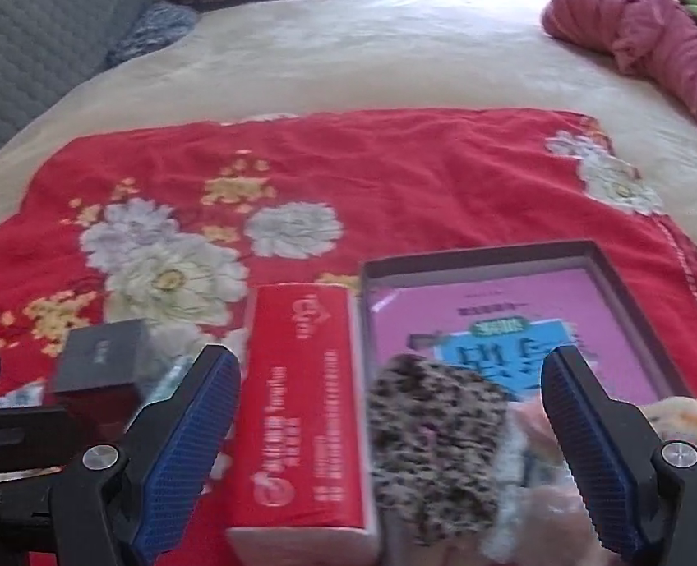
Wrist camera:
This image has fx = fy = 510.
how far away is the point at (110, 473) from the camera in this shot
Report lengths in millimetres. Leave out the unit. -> 76
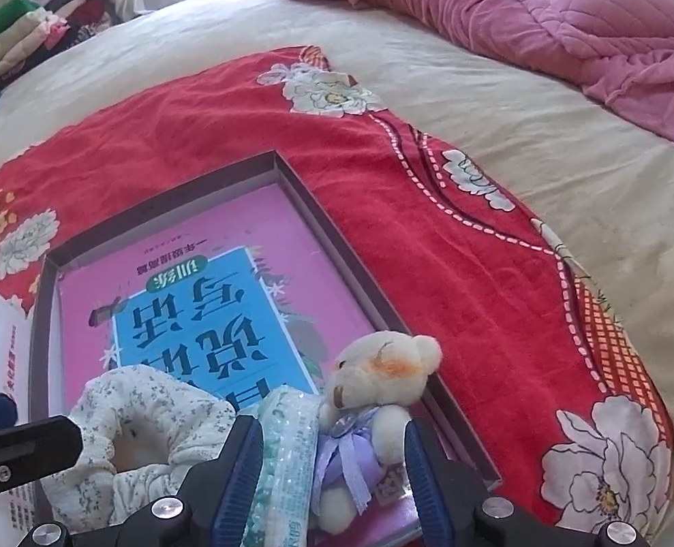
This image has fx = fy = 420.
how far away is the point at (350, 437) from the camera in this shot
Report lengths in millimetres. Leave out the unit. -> 165
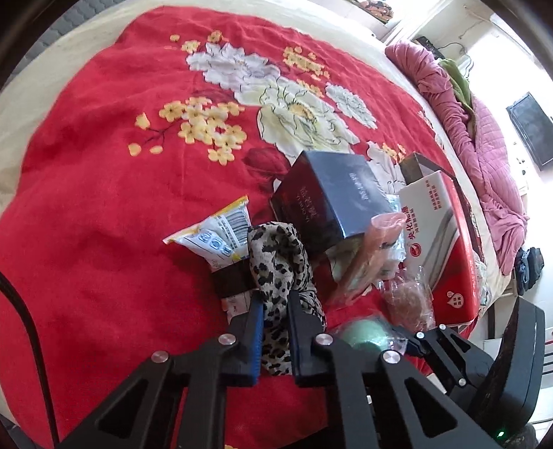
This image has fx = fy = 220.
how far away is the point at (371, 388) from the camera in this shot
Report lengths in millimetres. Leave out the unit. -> 60
